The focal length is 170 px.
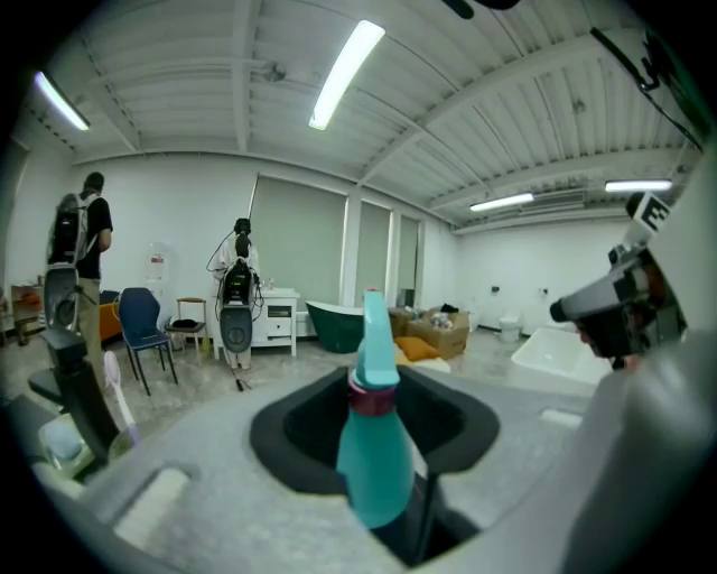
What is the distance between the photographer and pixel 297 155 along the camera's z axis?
7.024 ft

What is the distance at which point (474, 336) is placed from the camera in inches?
124.39

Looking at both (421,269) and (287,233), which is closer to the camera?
(287,233)

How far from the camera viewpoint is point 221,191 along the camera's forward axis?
183.4cm

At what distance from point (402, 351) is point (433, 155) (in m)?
2.771

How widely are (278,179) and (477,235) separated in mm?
4808

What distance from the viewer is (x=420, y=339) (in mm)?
2175

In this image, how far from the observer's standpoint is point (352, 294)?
294.9 centimetres

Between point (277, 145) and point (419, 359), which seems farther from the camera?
point (277, 145)

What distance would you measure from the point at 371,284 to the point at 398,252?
0.900 meters

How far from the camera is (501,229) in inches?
138.50

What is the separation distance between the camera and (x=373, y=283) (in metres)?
3.224

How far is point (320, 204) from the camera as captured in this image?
2.675 metres

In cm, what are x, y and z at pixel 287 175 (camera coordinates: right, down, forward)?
(-125.1, -173.1, 231.5)

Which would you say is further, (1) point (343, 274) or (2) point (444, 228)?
(2) point (444, 228)

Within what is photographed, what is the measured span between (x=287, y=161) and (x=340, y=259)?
1.788m

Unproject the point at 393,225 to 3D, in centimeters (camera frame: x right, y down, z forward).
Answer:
(59.5, -118.2, 337.9)
